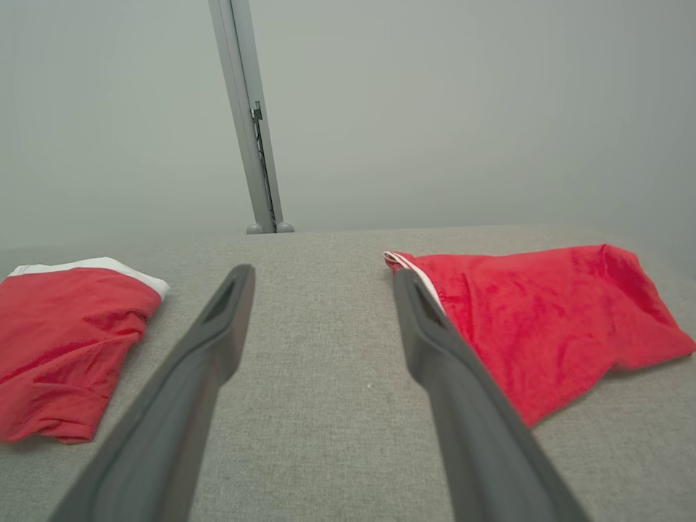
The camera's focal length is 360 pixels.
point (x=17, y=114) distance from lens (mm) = 671
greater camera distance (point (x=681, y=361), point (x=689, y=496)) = point (x=681, y=361)
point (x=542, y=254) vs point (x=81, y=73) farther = point (x=81, y=73)
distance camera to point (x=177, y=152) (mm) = 707
